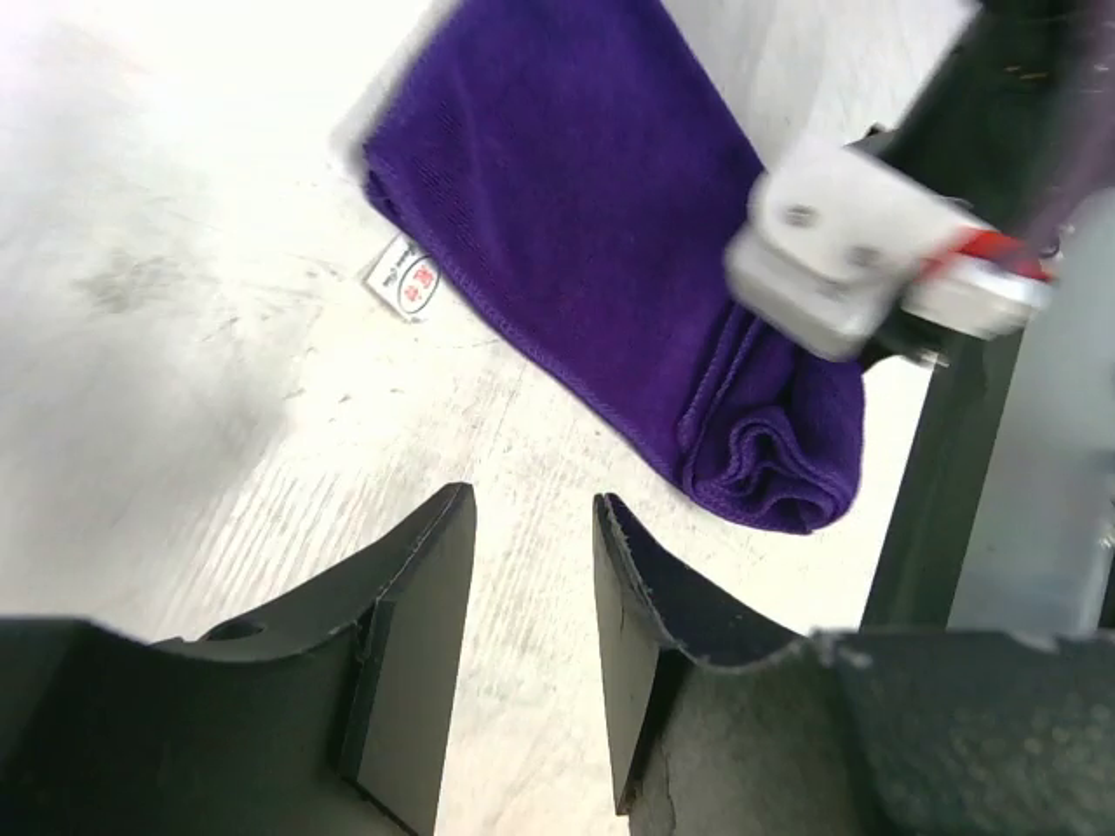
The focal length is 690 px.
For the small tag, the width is 21 mm.
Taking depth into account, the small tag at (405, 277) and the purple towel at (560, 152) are 80 mm apart.
